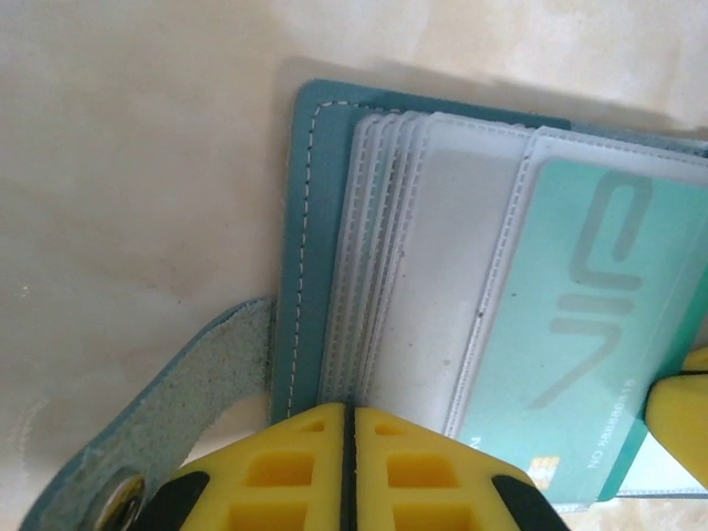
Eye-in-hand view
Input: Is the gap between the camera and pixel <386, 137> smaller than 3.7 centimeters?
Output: no
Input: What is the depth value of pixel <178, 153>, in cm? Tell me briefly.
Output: 7.4 centimeters, roughly.
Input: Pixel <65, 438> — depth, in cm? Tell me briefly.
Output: The depth is 8.4 centimeters.
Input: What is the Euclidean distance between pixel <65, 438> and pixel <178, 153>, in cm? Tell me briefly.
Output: Just about 6.0 centimeters.
